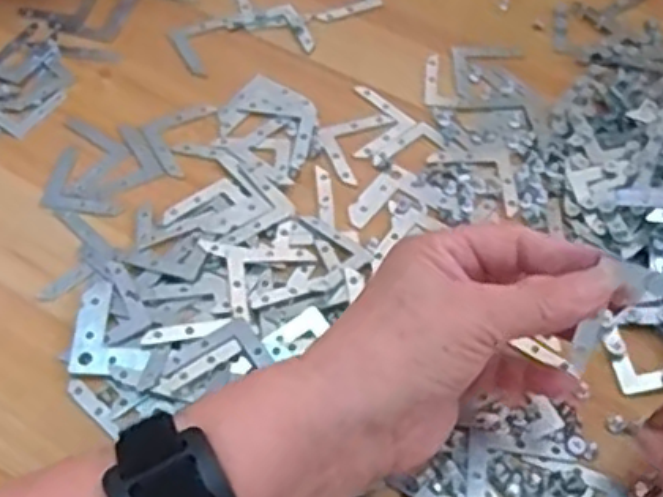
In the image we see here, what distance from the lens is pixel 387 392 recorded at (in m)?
0.291

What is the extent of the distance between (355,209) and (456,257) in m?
0.125

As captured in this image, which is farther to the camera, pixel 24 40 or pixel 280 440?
pixel 24 40

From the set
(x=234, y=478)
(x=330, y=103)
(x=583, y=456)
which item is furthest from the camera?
(x=330, y=103)

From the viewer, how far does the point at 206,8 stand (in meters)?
0.545

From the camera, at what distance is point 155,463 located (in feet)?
0.921

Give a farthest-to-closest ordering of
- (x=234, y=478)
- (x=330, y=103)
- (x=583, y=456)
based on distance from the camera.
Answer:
(x=330, y=103) > (x=583, y=456) > (x=234, y=478)

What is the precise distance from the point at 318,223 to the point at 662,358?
0.550 feet

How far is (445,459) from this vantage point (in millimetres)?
359

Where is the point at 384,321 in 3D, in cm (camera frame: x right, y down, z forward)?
(1.8, 2.4, 29.9)

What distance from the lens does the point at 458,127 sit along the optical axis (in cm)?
48.4

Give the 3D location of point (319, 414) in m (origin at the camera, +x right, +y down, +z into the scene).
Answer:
(-0.004, 0.054, 0.289)

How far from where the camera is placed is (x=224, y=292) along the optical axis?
15.77 inches

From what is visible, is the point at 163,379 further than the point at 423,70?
No

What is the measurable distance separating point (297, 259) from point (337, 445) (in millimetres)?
144

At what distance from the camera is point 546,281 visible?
12.48 inches

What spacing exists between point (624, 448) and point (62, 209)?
285 mm

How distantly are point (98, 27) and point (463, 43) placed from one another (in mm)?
221

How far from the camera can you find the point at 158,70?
50.9cm

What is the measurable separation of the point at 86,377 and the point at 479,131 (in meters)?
0.244

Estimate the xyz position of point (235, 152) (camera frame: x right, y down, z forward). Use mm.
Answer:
(-50, -51, 464)

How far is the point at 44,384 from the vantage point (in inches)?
14.79

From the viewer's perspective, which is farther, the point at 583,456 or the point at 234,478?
the point at 583,456
